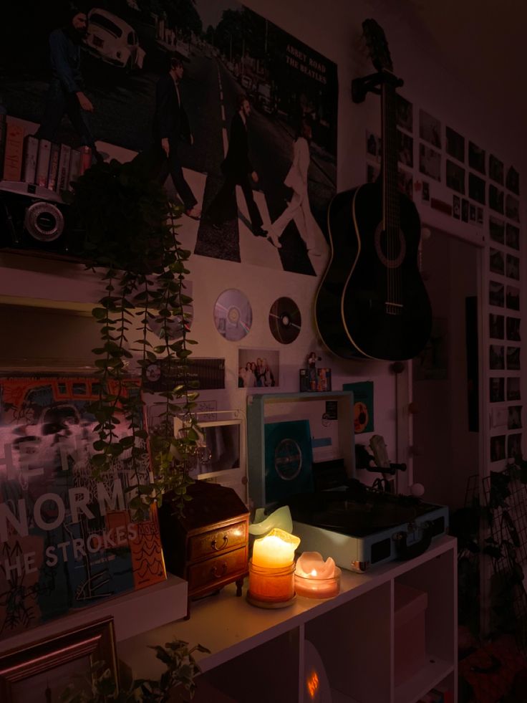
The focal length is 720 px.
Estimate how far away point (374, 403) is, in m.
2.039
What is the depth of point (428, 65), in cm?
232.7
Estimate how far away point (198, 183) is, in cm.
157.6
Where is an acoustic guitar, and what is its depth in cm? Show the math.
Location: (375, 249)
Edge pixels: (372, 357), (378, 25)
Apparent size = √((378 - 372)² + (357 - 25)²) = 332 px
True size ≈ 85.6 cm
Depth = focal length · true size / apparent size = 720 · 85.6 / 332 = 185.6 cm
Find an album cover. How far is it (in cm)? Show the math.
Location: (288, 459)
Edge pixels: (283, 499), (291, 421)
Apparent size = √((291 - 283)² + (499 - 421)²) = 78 px
True size ≈ 18.7 cm
Depth = focal length · true size / apparent size = 720 · 18.7 / 78 = 172.6 cm
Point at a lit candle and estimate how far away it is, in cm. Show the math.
Location: (273, 570)
Edge pixels: (266, 607), (279, 528)
Apparent size = √((279 - 266)² + (607 - 528)²) = 80 px
True size ≈ 15.2 cm
Depth = focal length · true size / apparent size = 720 · 15.2 / 80 = 136.8 cm
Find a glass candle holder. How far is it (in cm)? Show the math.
Location: (271, 585)
Edge pixels: (249, 586), (293, 585)
Apparent size = √((293 - 249)² + (586 - 585)²) = 44 px
True size ≈ 8.4 cm
Depth = focal length · true size / apparent size = 720 · 8.4 / 44 = 137.5 cm
